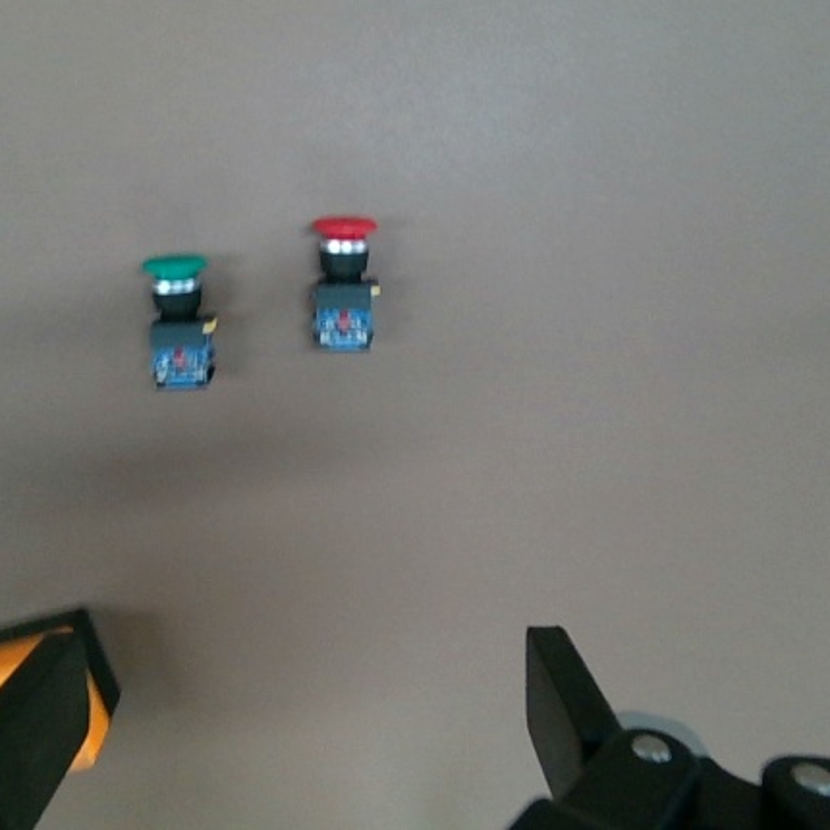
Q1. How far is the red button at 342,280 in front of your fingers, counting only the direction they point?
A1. 29.6 centimeters.

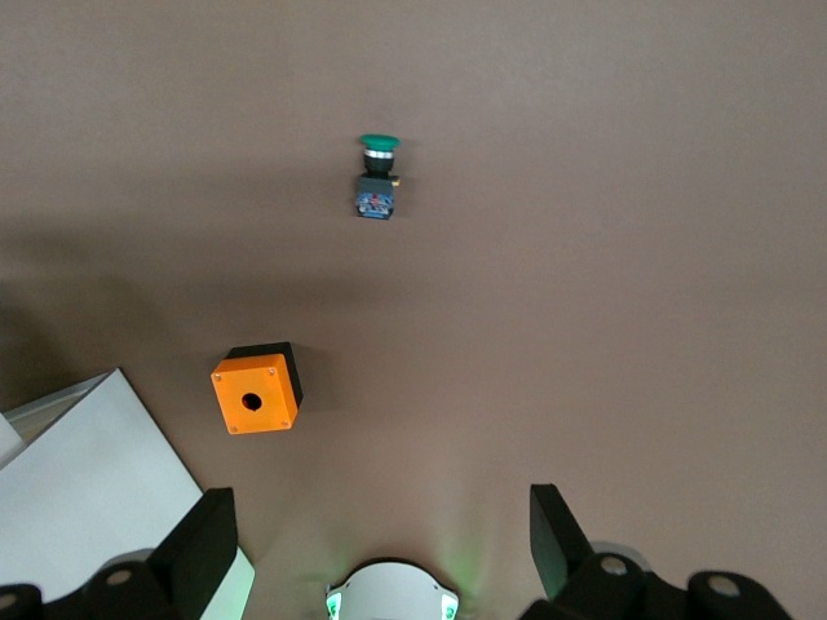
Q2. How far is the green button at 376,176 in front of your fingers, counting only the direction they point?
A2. 34.6 centimeters.

